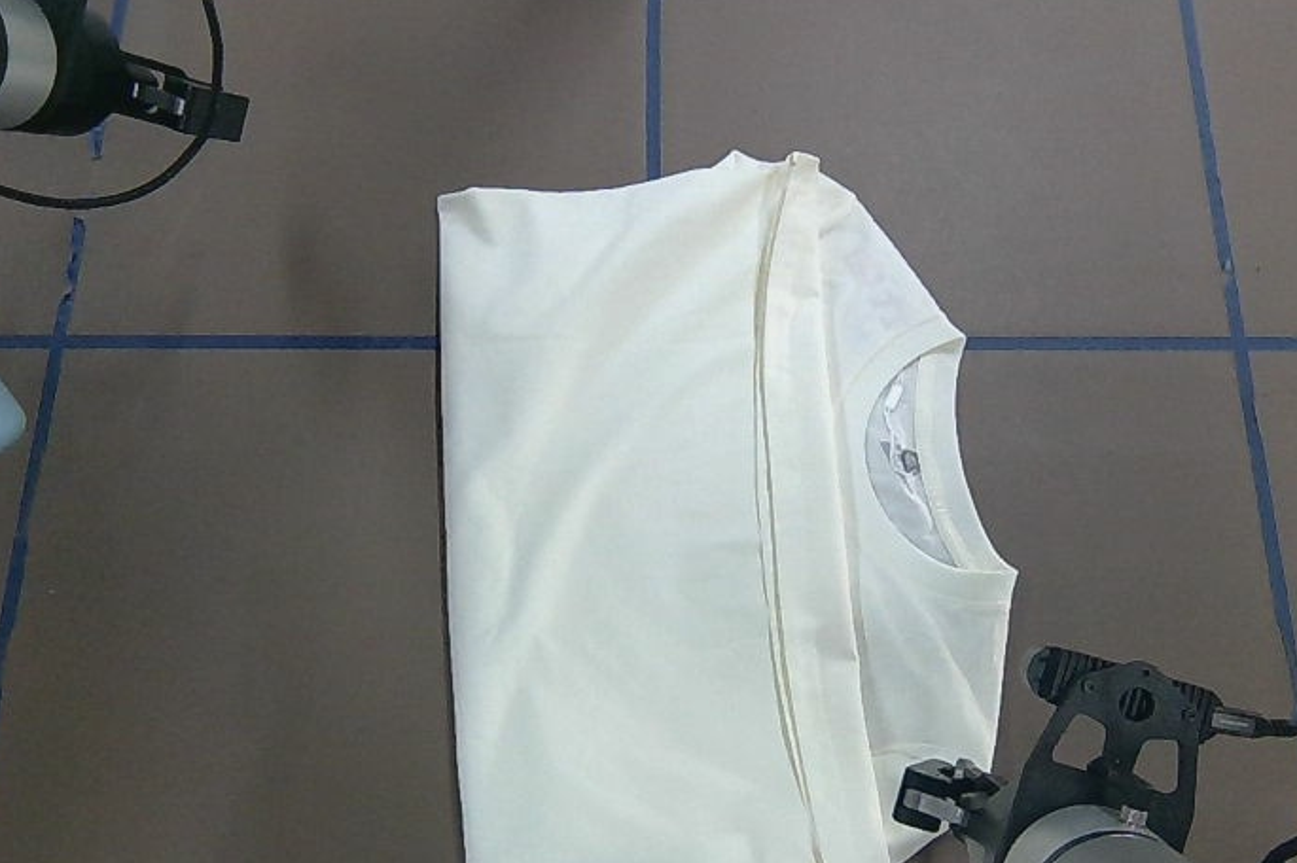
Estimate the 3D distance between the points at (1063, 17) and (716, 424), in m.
0.430
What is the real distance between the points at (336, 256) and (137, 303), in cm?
13.6
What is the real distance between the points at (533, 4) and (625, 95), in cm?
10.5
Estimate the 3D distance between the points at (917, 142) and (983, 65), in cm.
8.5
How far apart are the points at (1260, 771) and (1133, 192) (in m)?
0.412
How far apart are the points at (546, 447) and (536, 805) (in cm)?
23.1
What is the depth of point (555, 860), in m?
0.750
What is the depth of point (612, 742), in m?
0.786
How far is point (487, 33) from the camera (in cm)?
98.7
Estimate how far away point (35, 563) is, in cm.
83.5
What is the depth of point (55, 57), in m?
0.668
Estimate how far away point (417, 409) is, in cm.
88.5
